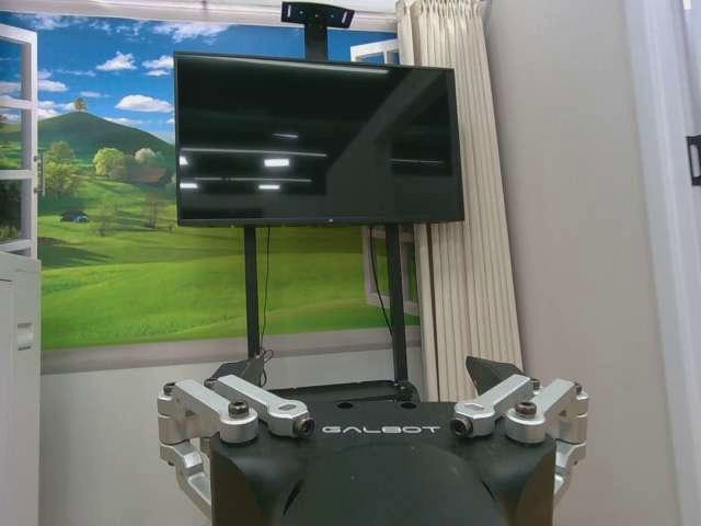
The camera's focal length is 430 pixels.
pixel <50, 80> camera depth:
153.2cm.
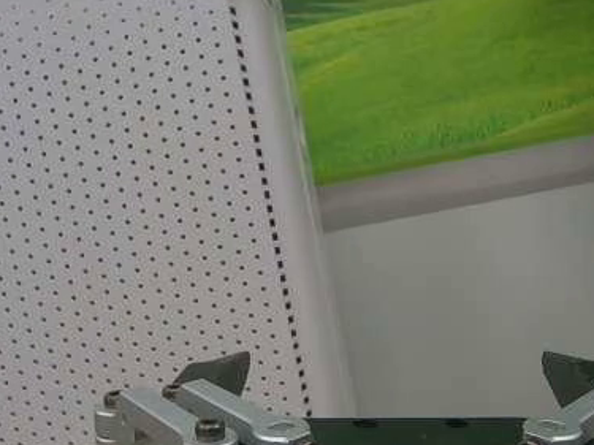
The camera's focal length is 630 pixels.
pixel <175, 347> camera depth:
63.2cm.
